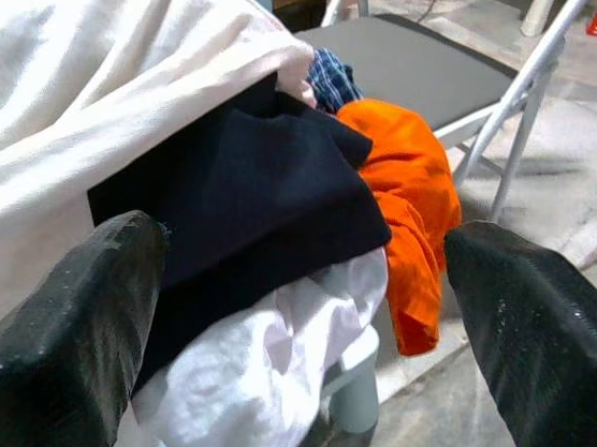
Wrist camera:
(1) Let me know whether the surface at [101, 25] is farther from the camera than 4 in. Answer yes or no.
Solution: Yes
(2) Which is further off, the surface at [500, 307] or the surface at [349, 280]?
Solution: surface at [349, 280]
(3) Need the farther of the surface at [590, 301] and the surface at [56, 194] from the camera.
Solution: surface at [56, 194]
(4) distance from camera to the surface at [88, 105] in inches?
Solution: 6.6
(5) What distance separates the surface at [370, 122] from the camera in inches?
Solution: 13.1
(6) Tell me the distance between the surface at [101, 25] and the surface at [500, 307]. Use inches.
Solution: 7.2
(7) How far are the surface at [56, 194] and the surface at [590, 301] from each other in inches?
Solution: 6.2
